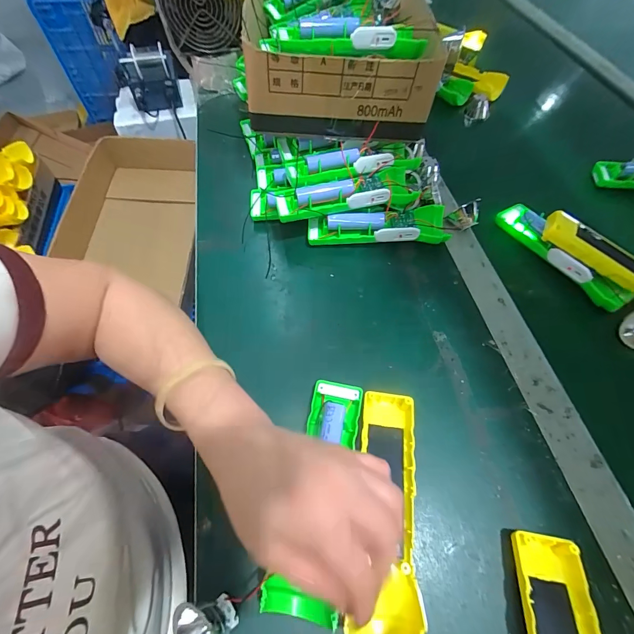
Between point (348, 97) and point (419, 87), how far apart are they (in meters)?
0.077

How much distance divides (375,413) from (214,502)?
15.3 cm

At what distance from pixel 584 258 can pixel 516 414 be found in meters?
0.191

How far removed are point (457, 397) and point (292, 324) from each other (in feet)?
0.580

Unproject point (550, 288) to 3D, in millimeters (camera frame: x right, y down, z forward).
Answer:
(283, -34, 403)

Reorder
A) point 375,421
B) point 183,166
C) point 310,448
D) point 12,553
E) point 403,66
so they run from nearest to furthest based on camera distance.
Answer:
point 12,553 < point 310,448 < point 375,421 < point 403,66 < point 183,166

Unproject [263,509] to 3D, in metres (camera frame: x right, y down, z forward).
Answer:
(-0.029, 0.105, 0.181)

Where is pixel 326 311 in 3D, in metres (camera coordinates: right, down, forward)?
(0.010, -0.006, 0.362)

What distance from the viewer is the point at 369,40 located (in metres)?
0.368

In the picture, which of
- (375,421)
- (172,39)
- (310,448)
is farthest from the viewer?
(172,39)

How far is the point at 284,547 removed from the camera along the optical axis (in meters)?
0.180

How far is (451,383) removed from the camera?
1.039 feet

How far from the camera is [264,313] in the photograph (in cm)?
36.1

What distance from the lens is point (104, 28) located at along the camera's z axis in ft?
4.741

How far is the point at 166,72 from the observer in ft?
2.741

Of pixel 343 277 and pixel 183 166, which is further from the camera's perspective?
pixel 183 166

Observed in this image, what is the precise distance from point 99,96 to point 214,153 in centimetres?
176.5

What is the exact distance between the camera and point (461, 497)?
0.897 feet

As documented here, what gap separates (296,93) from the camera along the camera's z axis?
0.361 meters

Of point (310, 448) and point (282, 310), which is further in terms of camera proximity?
point (282, 310)

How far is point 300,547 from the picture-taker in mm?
177

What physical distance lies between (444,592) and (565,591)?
8.2 cm

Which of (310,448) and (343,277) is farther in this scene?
(343,277)
